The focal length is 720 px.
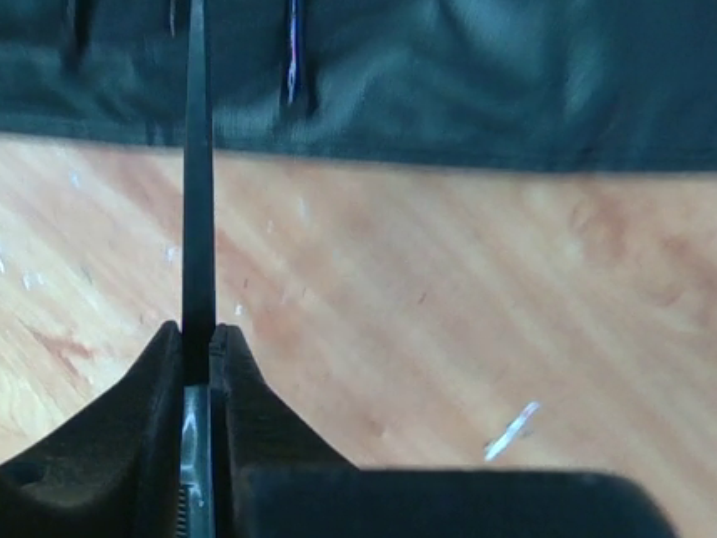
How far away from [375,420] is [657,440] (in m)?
0.097

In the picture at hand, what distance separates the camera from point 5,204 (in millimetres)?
223

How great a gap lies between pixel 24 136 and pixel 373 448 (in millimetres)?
160

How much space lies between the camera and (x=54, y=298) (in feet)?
0.767

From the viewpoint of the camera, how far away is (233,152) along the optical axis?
222 mm

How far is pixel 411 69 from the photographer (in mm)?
214

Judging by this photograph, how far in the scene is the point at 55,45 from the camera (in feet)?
0.663

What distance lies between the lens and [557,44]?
0.700 feet

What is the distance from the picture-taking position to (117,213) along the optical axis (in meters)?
0.227

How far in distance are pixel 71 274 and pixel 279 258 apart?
0.071 metres

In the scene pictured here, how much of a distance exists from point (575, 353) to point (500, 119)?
87 millimetres

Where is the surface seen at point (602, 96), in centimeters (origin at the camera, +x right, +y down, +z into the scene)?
(6.9, -5.0, 21.9)

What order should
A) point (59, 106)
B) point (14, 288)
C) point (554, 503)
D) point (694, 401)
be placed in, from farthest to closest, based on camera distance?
1. point (694, 401)
2. point (14, 288)
3. point (59, 106)
4. point (554, 503)

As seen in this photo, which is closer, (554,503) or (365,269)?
(554,503)

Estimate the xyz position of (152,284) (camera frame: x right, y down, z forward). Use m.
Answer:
(-0.069, 0.005, 0.236)

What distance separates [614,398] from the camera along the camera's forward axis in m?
0.264

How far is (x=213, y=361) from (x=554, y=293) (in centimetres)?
16.1

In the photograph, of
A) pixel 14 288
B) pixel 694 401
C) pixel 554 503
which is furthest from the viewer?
pixel 694 401

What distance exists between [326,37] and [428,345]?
0.107 meters

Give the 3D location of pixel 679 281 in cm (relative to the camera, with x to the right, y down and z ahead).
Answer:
(10.2, 0.4, 25.3)

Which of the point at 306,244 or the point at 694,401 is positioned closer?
the point at 306,244

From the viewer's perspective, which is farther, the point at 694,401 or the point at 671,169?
the point at 694,401

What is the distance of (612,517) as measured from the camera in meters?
0.035
